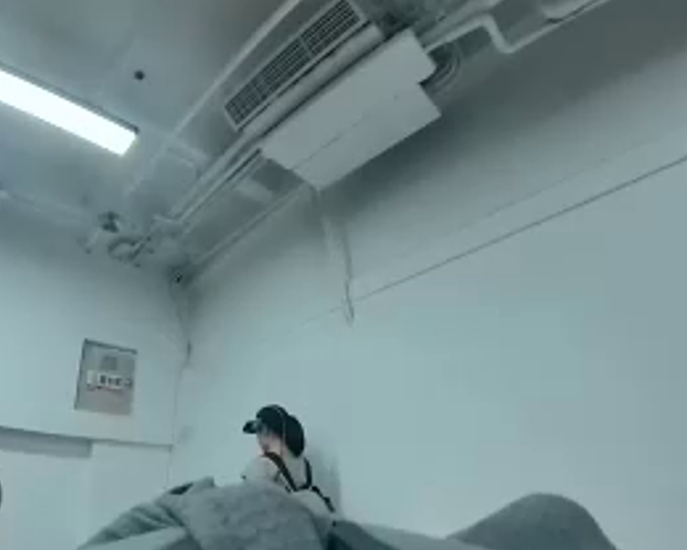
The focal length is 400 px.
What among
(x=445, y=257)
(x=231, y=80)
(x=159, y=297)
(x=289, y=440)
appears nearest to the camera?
(x=289, y=440)

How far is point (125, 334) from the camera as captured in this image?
3.140 metres

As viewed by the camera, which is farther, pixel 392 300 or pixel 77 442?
pixel 77 442

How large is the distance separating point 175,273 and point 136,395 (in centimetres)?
128.5

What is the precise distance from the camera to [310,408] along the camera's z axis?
2384 mm

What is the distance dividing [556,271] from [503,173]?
0.624 meters

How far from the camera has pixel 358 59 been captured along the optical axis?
1.955m

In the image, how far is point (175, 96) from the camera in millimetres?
2490

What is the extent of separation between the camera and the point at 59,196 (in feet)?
8.943

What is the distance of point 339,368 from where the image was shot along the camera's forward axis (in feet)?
7.715

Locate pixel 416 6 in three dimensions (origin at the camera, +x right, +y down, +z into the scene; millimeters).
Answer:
(414, -1389, 1939)

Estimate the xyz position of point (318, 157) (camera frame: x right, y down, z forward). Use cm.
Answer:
(-14.0, -71.6, 241.0)

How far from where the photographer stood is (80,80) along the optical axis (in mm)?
2205

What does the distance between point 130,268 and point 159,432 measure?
1.567 meters

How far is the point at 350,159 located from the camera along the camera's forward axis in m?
2.452

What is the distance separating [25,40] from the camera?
6.110ft

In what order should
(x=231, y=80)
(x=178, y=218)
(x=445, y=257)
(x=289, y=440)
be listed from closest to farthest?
(x=289, y=440) → (x=445, y=257) → (x=231, y=80) → (x=178, y=218)

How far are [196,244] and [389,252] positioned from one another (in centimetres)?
193.6

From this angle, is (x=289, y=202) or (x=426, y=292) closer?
(x=426, y=292)

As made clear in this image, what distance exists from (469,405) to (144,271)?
3.097 m

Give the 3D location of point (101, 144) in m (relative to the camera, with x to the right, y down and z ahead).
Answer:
(-1.357, -0.798, 2.004)

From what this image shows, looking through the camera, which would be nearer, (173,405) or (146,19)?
(146,19)

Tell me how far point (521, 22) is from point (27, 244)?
12.251 feet
